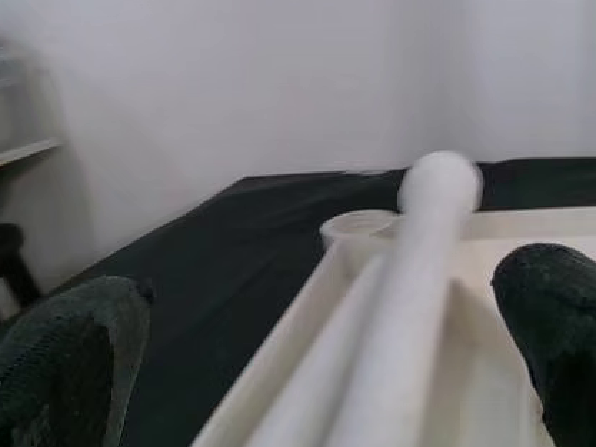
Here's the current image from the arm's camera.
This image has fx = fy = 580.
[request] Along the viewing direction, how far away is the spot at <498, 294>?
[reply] 10.4cm
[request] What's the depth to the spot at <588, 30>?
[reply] 52.4cm
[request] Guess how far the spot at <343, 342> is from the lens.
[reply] 26.8cm
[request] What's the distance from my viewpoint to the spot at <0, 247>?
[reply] 81.3cm
